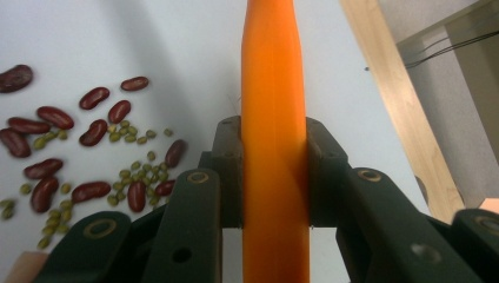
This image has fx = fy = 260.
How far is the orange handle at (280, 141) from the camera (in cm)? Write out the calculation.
Real size ≈ 2.0 cm
Opposite edges: (243, 141), (305, 141)
Size in pixels = 305 - 243 = 62 px
Depth = focal length · real size / size in pixels = 260 · 2.0 / 62 = 8.4 cm
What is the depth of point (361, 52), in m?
0.252
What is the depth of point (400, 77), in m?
0.310
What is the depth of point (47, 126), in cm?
12.3
